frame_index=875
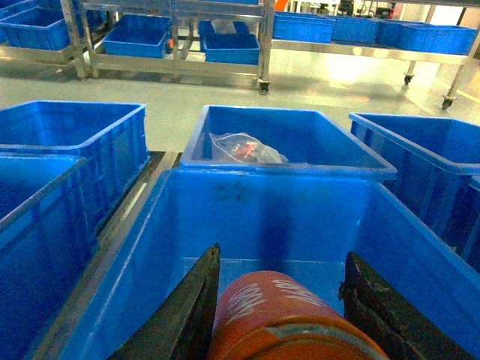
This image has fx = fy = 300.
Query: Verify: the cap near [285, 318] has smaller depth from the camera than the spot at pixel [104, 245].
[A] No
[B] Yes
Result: B
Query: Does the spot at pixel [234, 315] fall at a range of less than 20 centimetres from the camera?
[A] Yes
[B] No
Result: A
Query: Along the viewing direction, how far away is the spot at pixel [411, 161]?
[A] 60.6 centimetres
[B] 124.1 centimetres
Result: A
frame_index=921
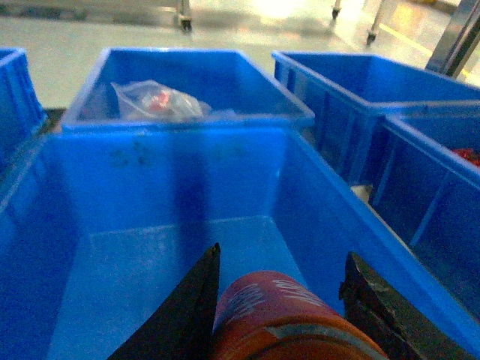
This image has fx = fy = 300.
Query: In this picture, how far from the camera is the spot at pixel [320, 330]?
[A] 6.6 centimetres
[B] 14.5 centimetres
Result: A
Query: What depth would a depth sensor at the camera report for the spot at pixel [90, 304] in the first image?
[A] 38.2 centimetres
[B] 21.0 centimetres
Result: B
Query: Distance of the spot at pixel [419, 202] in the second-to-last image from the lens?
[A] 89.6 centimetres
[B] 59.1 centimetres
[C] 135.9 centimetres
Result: B
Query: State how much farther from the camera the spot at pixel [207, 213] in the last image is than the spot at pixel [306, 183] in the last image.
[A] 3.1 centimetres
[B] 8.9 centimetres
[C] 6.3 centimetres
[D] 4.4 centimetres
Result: B
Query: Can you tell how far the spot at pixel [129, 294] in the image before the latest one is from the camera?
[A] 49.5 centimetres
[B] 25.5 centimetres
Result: B
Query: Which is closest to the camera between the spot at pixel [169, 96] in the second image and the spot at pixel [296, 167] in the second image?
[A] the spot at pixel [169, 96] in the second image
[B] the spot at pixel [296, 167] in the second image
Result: B
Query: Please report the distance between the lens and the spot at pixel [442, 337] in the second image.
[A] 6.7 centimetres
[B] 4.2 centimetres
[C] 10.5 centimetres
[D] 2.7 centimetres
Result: A
